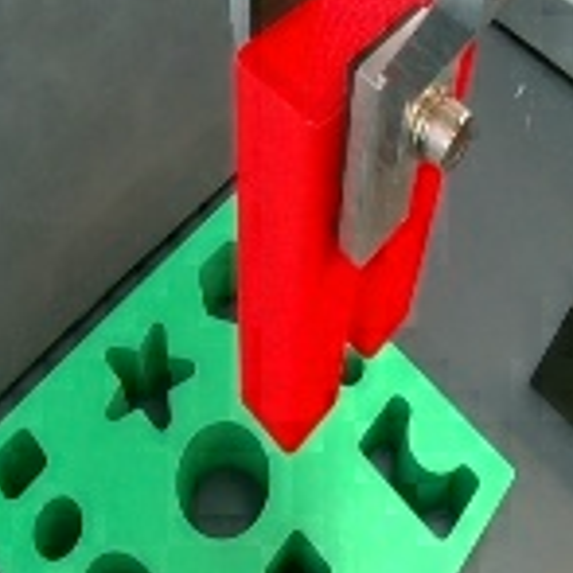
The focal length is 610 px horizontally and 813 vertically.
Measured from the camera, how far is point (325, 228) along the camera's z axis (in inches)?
5.63

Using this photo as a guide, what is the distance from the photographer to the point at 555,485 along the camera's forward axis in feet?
1.309

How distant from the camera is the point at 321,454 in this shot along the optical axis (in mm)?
350

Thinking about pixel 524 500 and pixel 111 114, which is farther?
pixel 111 114

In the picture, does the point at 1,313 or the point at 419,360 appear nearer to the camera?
the point at 1,313

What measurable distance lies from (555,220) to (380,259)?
1.192ft

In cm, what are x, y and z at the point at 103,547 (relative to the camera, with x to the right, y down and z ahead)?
(-9.8, 10.5, 32.3)

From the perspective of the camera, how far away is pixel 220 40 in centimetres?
49.1

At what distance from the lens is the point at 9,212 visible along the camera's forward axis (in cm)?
39.8

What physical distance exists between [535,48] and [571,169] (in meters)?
0.116

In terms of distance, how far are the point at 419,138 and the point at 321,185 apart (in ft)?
0.080

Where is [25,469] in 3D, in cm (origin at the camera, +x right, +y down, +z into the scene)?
(-15.9, 8.4, 36.6)

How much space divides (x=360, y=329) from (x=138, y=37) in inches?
12.09

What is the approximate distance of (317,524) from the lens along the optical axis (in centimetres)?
33.2

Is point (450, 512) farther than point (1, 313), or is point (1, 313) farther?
point (1, 313)

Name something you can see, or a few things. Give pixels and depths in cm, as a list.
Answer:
- green board (83, 563): 31.9 cm

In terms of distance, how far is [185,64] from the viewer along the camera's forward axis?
1.550 ft

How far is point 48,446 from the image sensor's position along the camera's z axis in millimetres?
347
